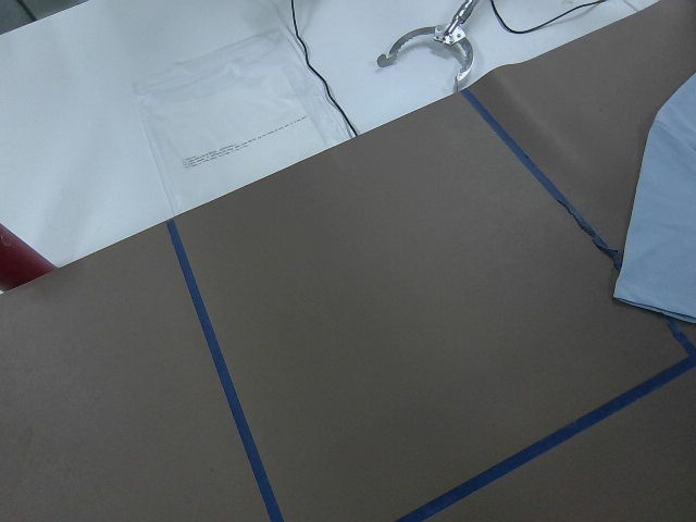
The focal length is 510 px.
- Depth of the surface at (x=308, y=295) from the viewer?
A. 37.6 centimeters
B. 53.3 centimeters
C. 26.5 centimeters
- B
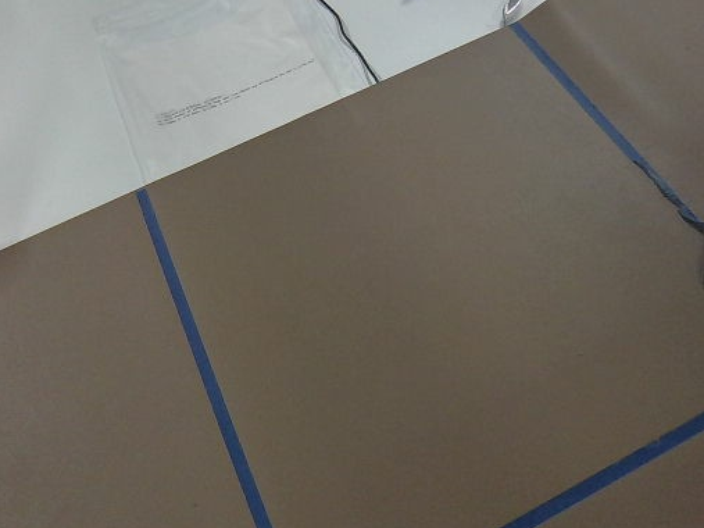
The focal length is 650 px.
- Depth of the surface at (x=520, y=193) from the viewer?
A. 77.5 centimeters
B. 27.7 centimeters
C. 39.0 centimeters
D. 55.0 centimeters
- D
